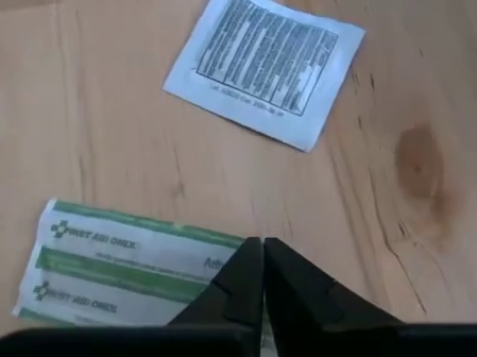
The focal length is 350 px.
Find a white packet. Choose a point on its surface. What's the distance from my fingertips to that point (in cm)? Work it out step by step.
Where the fingertips would meet: pixel (267, 250), depth: about 10.9 cm
White packet: pixel (261, 67), depth: about 12.9 cm
Ahead = object depth - fingertip depth = 12.9 - 10.9 = 2.0 cm
Right of the fingertips: about 0.0 cm
Down from the fingertips: about -6.5 cm
Distance = sqrt(ahead^2 + right^2 + down^2) = sqrt(2.0^2 + 0.0^2 + (-6.5)^2) = 6.8 cm
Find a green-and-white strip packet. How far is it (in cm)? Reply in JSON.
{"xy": [122, 266], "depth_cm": 12.0}
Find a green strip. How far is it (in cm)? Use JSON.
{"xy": [204, 235], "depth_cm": 12.1}
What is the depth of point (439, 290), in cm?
11.7
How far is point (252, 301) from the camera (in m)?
0.066
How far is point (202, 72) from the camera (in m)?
0.131
